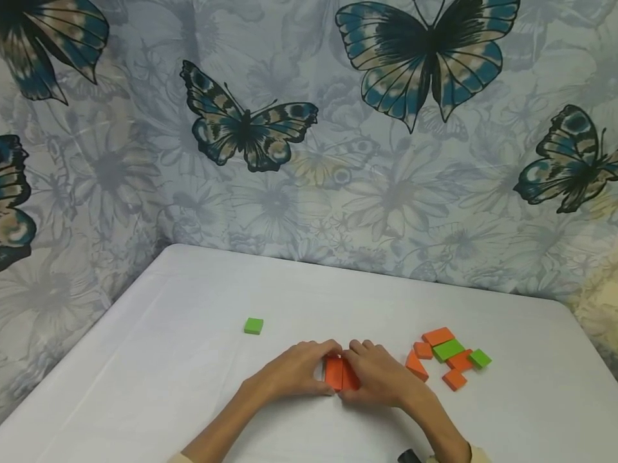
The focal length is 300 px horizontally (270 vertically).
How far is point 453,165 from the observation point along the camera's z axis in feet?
1.778

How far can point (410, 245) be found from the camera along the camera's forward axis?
26.64 inches

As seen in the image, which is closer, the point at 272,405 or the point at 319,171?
the point at 272,405

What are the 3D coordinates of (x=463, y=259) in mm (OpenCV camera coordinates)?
(355, 73, 678)

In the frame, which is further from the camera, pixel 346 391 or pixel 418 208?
pixel 418 208

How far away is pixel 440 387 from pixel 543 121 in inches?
20.37

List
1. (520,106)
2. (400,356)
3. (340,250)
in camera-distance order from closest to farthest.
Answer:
(520,106) < (400,356) < (340,250)

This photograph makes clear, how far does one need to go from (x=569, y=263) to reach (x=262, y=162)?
732 millimetres

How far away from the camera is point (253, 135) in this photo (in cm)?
57.5

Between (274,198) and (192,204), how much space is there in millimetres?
189

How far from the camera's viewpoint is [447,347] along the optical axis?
0.576m

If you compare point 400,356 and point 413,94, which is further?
point 400,356

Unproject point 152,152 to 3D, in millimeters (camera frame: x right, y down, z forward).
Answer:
(-319, -179, 632)

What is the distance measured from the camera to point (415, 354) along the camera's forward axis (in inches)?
21.70

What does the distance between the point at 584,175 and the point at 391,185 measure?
0.329m

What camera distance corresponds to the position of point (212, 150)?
58.4 centimetres

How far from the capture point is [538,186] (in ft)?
1.732

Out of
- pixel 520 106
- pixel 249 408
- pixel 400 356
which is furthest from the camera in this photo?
pixel 400 356

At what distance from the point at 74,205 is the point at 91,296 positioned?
0.595 feet

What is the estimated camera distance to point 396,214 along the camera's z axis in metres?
0.643

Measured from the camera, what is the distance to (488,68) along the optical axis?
44.1 cm

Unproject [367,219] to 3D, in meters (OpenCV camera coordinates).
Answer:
(0.127, -0.028, 0.647)

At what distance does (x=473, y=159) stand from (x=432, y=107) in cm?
12.9
